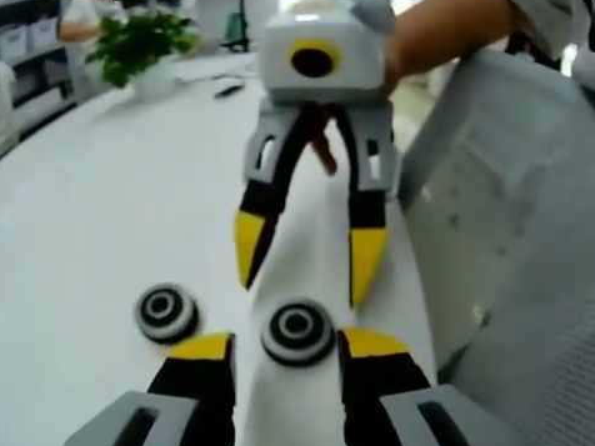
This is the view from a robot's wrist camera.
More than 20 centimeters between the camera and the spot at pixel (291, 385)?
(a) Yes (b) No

b

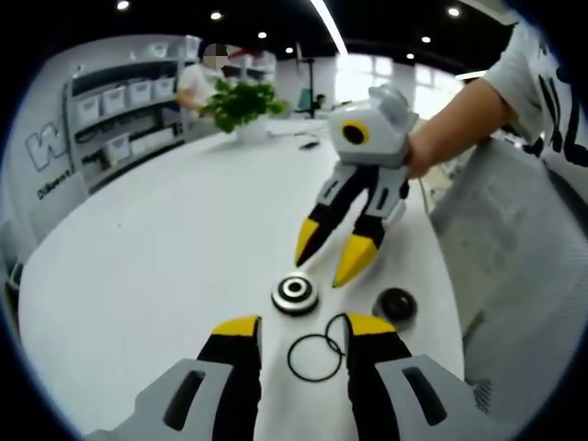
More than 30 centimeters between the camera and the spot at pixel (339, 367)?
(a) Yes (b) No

b

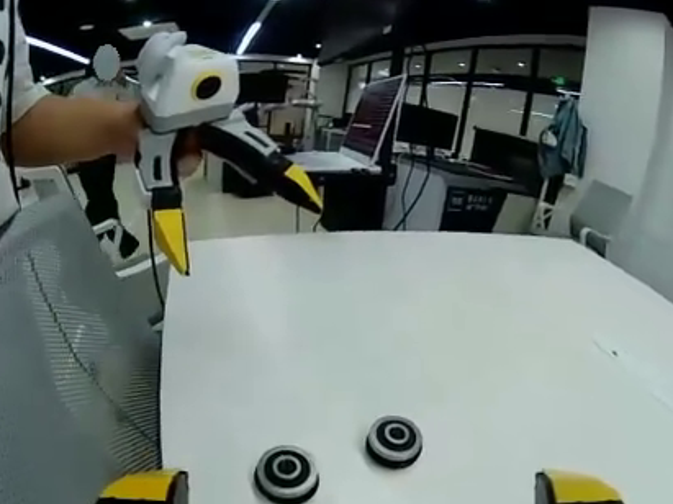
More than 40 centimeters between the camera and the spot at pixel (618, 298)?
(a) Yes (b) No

a

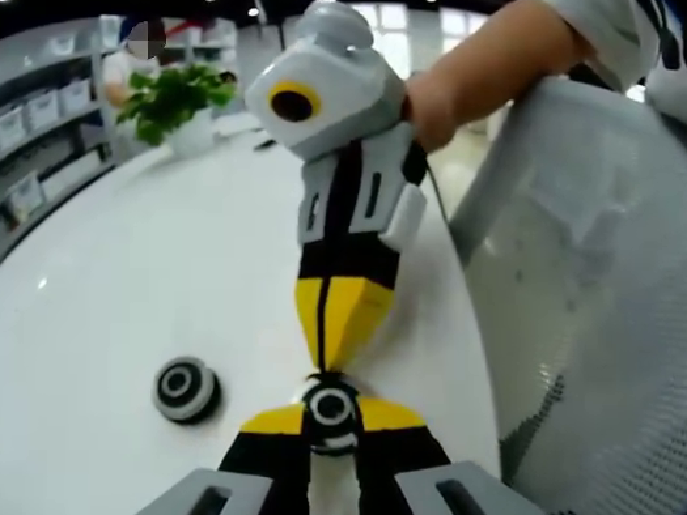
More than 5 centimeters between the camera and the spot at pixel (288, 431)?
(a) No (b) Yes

b

